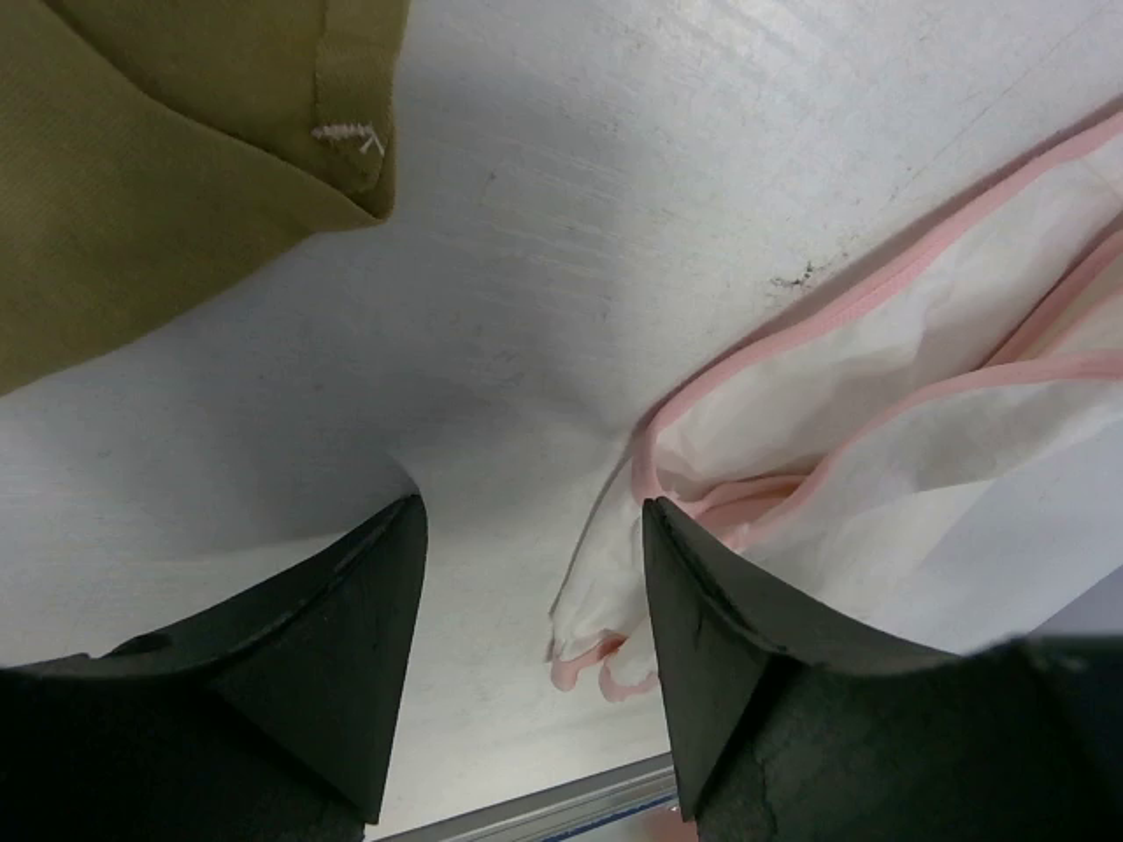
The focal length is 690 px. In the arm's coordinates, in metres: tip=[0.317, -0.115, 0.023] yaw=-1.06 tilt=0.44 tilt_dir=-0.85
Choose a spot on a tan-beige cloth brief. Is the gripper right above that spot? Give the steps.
Tan-beige cloth brief: pixel (158, 176)
Going straight down, the gripper lands at: (515, 471)
Offset right in the picture: about -0.044 m
Offset up in the picture: about 0.083 m
Picture right, in the arm's axes = (cos(yaw), sin(yaw)) = (cos(-1.06), sin(-1.06)) = (0.489, -0.872)
Picture up, in the arm's axes = (-sin(yaw), cos(yaw)) = (0.872, 0.489)
Move = offset right * picture right + offset up * picture up = -0.044 * (0.489, -0.872) + 0.083 * (0.872, 0.489) = (0.051, 0.079) m
Target = tip + move = (0.317, -0.115) + (0.051, 0.079) = (0.368, -0.036) m
Length of the move = sqrt(0.051^2 + 0.079^2) = 0.094 m
Lined up (within 0.02 m)? 0.094 >= 0.02, so no
